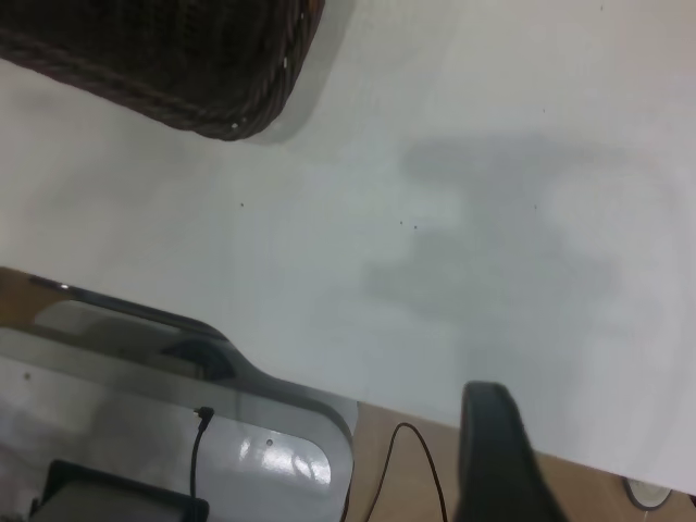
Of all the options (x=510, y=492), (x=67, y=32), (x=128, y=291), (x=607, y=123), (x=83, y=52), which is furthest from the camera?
(x=128, y=291)

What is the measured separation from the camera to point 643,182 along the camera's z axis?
42.7cm

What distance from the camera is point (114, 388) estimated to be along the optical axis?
2.632ft

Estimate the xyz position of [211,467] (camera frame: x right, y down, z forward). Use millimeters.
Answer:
(-154, 236, 783)

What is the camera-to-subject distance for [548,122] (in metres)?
0.424

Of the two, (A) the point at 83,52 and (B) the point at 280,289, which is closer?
(A) the point at 83,52

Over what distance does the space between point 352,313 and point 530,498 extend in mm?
365

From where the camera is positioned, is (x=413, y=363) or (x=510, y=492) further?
(x=413, y=363)

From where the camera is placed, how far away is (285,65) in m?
0.333

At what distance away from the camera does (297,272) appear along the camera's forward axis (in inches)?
17.68

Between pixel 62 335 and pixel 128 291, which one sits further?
pixel 62 335

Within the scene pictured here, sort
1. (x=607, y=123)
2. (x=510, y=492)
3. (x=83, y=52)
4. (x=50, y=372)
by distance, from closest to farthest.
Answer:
(x=510, y=492), (x=83, y=52), (x=607, y=123), (x=50, y=372)

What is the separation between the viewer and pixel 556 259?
43.8 cm

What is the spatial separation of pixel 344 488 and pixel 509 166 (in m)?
0.487

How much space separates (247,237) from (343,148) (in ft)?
0.289

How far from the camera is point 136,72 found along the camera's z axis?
34.5 cm

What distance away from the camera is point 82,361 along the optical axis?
2.703 ft

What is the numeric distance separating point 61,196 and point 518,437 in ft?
1.368

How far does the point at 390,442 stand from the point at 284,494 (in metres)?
0.578

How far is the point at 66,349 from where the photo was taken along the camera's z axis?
82.9 centimetres

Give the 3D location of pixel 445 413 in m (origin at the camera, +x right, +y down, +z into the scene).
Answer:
(0.071, 0.102, 0.459)

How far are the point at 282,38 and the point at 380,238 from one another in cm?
15.7

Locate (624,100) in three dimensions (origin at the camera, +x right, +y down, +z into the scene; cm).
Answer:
(17.8, -10.5, 42.0)
